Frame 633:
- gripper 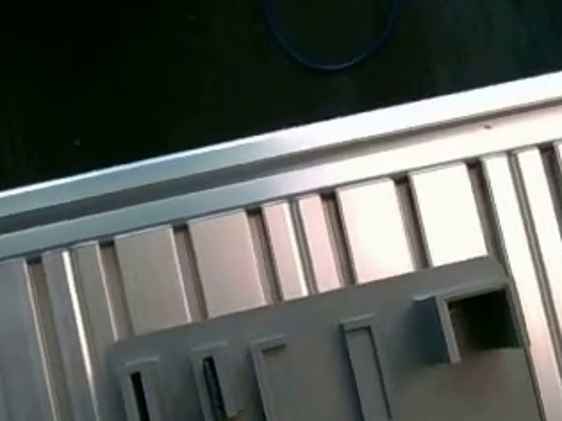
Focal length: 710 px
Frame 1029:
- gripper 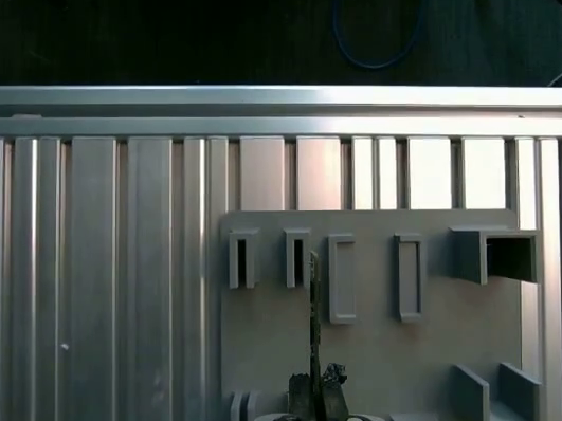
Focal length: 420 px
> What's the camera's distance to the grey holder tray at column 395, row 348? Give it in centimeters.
28
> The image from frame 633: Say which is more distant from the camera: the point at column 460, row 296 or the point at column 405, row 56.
point at column 405, row 56
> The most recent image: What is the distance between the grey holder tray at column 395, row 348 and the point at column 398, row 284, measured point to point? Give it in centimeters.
5
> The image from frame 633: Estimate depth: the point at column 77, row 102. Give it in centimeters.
121
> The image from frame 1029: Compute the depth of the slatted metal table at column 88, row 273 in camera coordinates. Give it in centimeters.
29
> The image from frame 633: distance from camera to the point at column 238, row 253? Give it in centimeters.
37
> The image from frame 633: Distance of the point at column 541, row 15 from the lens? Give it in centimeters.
125
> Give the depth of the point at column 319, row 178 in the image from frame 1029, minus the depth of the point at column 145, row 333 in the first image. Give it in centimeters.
-7
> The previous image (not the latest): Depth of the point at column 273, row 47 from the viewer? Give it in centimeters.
123
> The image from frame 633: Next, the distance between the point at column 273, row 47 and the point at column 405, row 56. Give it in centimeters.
22
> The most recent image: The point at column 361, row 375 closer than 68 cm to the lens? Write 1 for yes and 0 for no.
1
